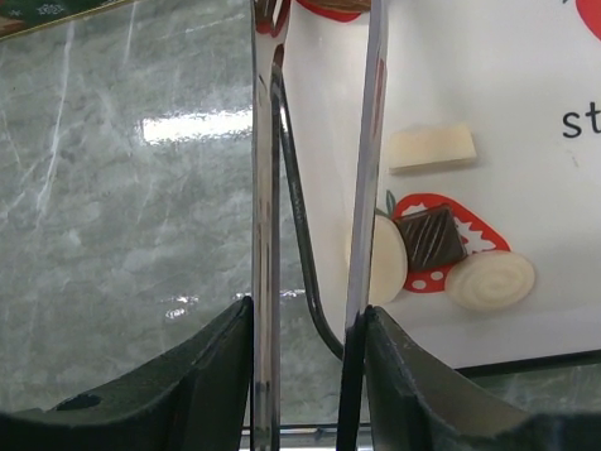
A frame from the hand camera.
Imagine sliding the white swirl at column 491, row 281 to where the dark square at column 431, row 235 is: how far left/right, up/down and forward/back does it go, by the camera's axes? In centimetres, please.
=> 2.9 centimeters left, 2.0 centimeters up, 0.6 centimeters back
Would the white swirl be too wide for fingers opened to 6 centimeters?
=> no
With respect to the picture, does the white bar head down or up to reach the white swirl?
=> down
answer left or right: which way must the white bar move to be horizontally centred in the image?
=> left
